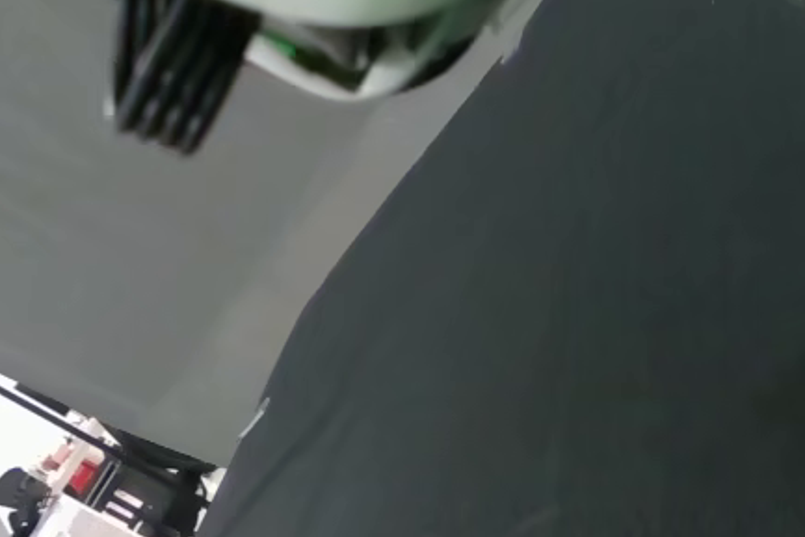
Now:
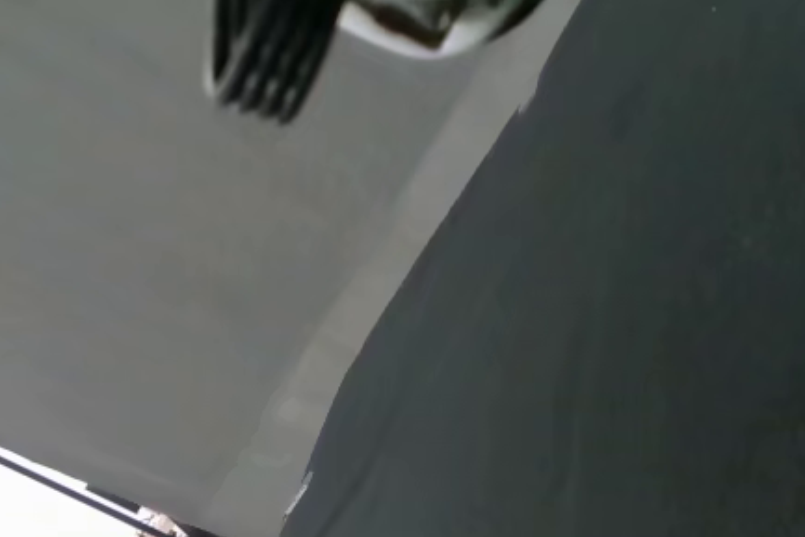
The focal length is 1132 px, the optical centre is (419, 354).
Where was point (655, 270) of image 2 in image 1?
[645, 256]
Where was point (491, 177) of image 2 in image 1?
[472, 128]
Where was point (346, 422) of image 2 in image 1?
[309, 354]
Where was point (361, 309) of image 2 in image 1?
[316, 235]
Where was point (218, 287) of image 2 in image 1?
[173, 200]
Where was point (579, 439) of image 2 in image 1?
[563, 407]
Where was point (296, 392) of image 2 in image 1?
[244, 312]
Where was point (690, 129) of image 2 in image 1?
[686, 122]
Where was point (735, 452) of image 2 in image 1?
[718, 440]
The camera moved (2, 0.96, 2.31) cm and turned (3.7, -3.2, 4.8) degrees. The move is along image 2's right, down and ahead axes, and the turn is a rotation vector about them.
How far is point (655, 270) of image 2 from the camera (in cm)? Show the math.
Match in image 1: (645, 256)
Lens distortion: small
Without the rotation = (645, 256) rotated by (-3.7, 3.2, -4.8) degrees = (704, 307)
Disparity in x = 704 - 655 = 49 px
Pixels from centre = 704 - 419 = 285 px
Depth = (focal length * move right - pixels from centre * move ahead) / disparity = (1132 * 2 - 285 * 2.31) / 49 = (2264 - 658.35) / 49 = 1605.65 / 49 = 32.8 cm
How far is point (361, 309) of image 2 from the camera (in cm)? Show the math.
Match in image 1: (316, 235)
Lens distortion: small
Without the rotation = (316, 235) rotated by (-3.7, 3.2, -4.8) degrees = (373, 315)
Disparity in x = 373 - 361 = 12 px
Pixels from centre = 373 - 419 = -46 px
Depth = (focal length * move right - pixels from centre * move ahead) / disparity = (1132 * 2 - (-46) * 2.31) / 12 = (2264 - (-106.26)) / 12 = 2370.26 / 12 = 197.5 cm
